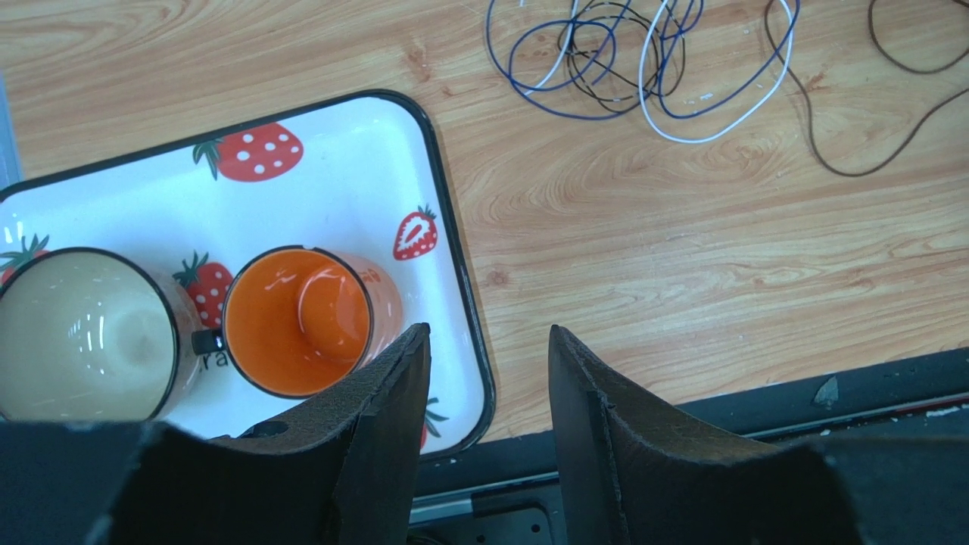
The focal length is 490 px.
- What is the current distance between the fingertips and the orange cup at 314,309? Round it.
- roughly 24 centimetres
- From the fingertips, how far forward (along the gripper axis) is the strawberry-print tray at 321,175? Round it.
- 21 centimetres in the pointing direction.
- Is the strawberry-print tray at 321,175 on the left or right of the gripper as seen in the photo?
- Confirmed: left.
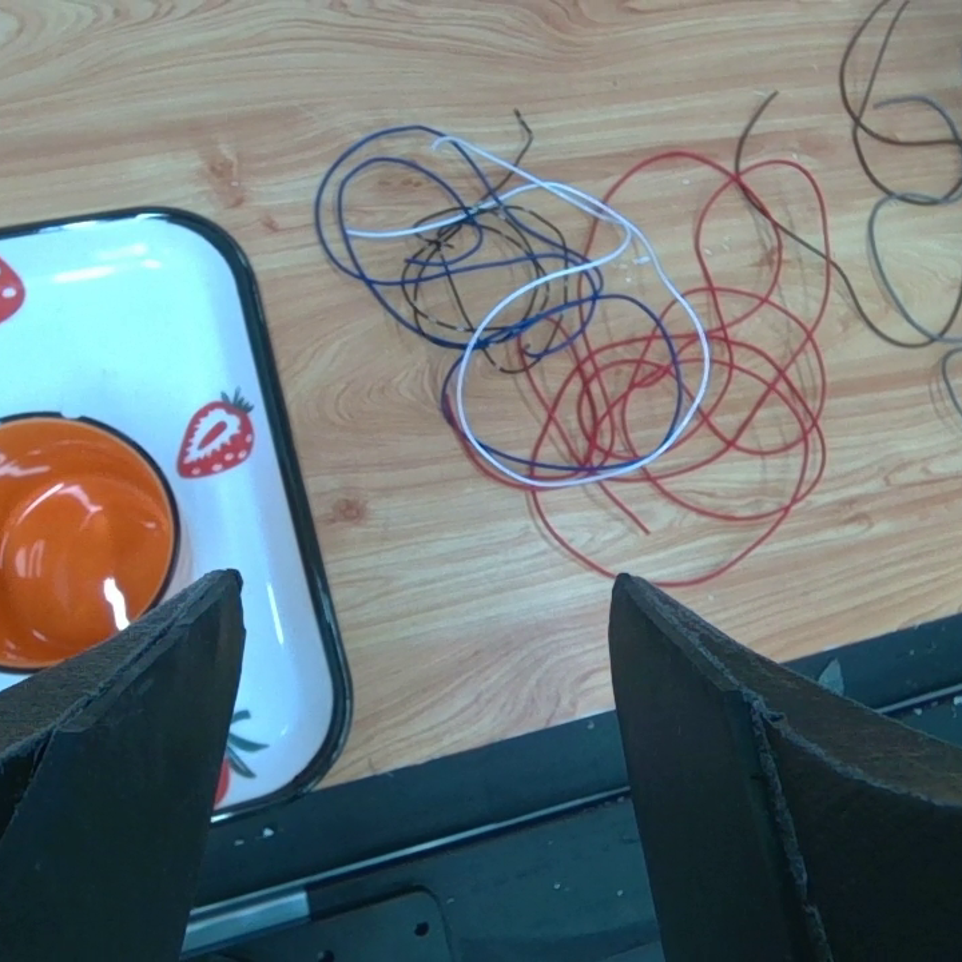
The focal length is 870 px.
- What is the current distance between the fingertips and the cup at 28,565? Round it.
- roughly 26 centimetres
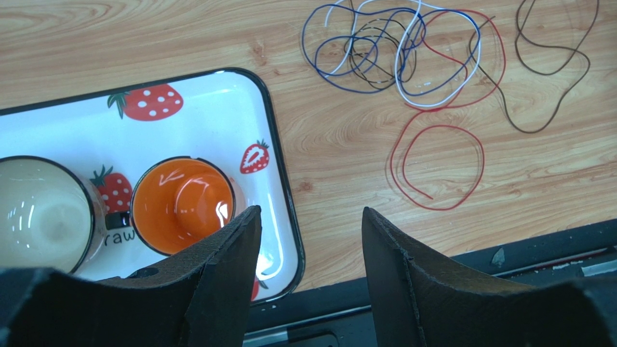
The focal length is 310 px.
- What is the current distance between the fingertips and the strawberry-print tray at 200,114? Round it.
- roughly 26 centimetres
